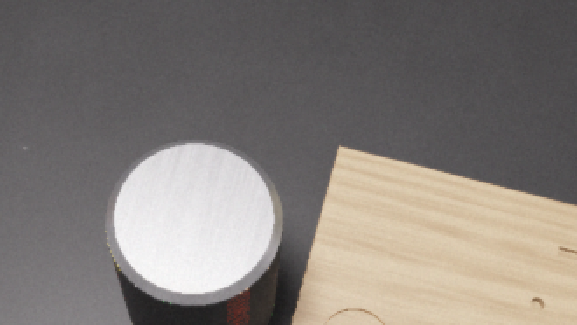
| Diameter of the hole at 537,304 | 0.7 cm |
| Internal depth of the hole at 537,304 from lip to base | 0.6 cm |
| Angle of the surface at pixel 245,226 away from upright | 90° |
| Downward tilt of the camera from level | 67° |
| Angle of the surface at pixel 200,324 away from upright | 0° |
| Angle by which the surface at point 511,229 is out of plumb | 90° |
